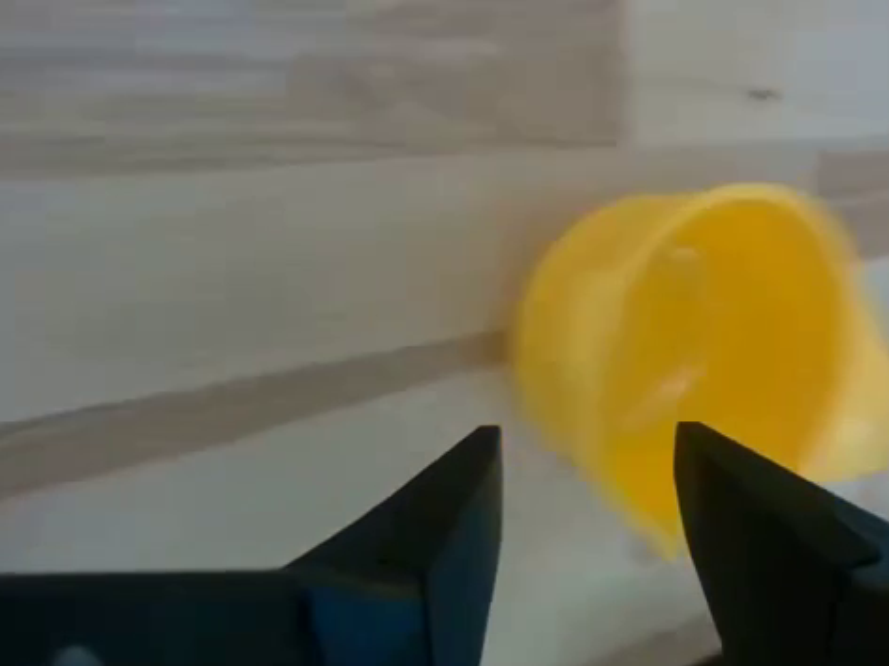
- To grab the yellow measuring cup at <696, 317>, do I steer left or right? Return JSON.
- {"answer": "right"}
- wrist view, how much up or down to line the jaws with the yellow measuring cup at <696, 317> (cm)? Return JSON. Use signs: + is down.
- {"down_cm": -0.7}
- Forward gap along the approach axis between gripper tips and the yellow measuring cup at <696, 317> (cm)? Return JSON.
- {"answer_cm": 6.0}
